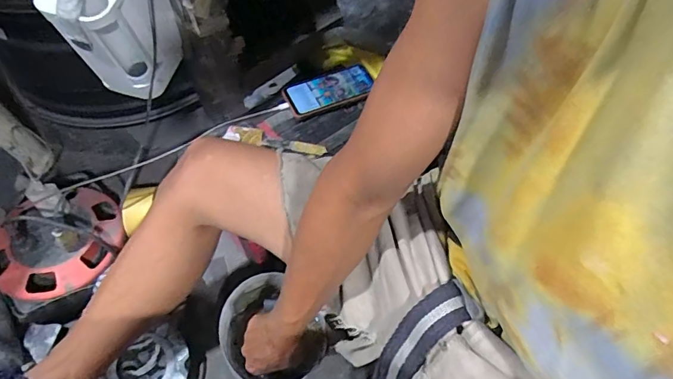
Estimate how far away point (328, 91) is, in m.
0.736
